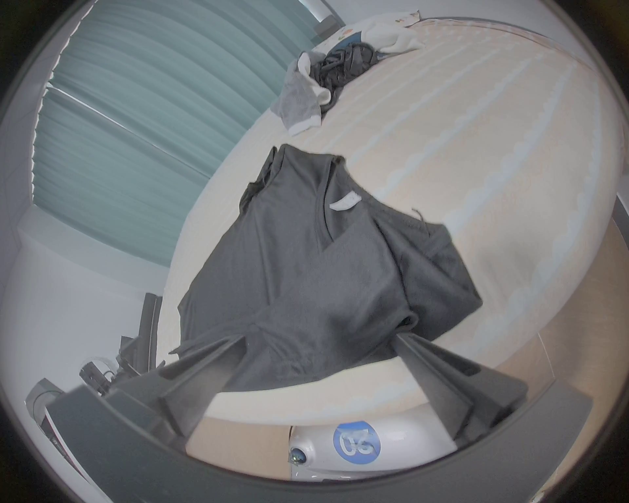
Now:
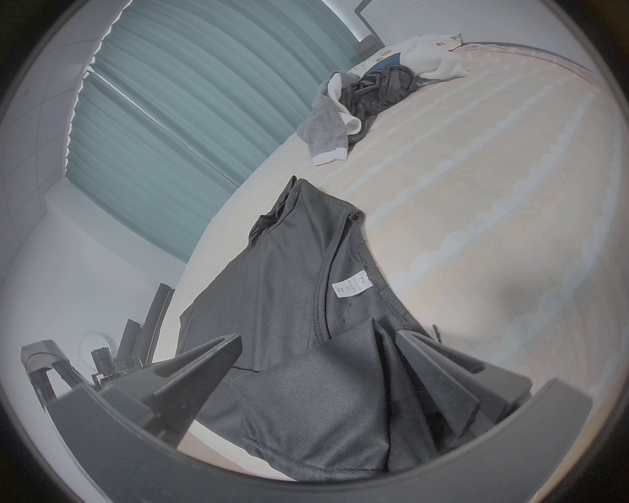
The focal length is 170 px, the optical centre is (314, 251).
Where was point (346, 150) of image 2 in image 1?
[319, 117]
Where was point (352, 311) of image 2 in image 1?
[348, 222]
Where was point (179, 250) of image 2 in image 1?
[159, 256]
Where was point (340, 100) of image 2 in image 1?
[310, 75]
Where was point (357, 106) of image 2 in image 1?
[325, 80]
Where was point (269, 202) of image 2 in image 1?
[253, 175]
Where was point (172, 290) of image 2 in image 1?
[159, 297]
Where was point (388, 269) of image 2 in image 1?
[371, 186]
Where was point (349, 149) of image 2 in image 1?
[322, 117]
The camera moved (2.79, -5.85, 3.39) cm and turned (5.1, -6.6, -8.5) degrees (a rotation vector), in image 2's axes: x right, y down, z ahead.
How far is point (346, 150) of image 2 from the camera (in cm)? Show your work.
Match in image 1: (319, 117)
Lens distortion: too large to triangulate
Depth by eye ≈ 29.0 cm
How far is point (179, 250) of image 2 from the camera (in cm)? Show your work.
Match in image 1: (159, 256)
Lens distortion: too large to triangulate
Depth by eye ≈ 203.8 cm
